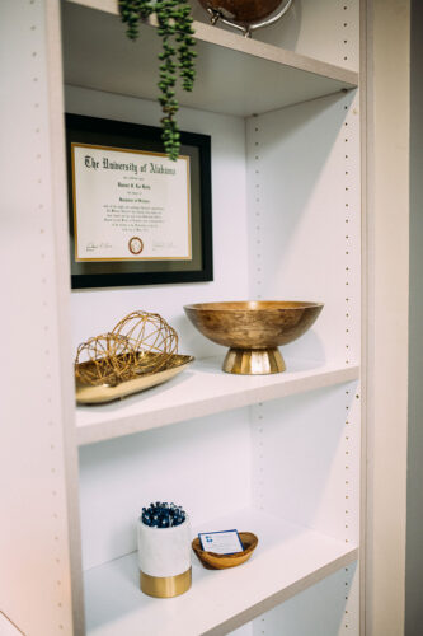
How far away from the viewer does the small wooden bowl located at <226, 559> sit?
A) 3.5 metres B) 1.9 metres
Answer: B
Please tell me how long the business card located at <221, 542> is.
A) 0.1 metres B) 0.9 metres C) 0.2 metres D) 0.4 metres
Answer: A
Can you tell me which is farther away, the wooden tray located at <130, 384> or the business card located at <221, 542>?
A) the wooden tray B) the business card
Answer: B
